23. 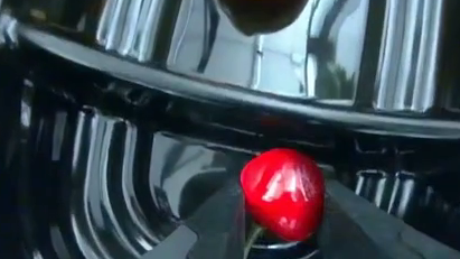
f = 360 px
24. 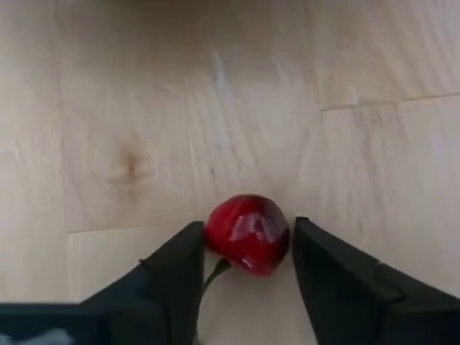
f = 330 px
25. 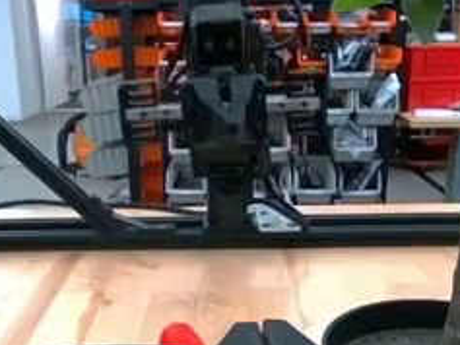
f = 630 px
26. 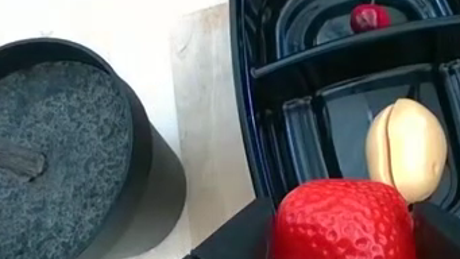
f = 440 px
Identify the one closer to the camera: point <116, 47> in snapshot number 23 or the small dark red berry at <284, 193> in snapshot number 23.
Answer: The small dark red berry at <284, 193> in snapshot number 23
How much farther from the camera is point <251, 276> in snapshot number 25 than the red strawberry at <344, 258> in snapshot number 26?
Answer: 21.8 in
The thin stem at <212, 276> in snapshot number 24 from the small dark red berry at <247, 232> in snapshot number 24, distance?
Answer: ~0.9 in
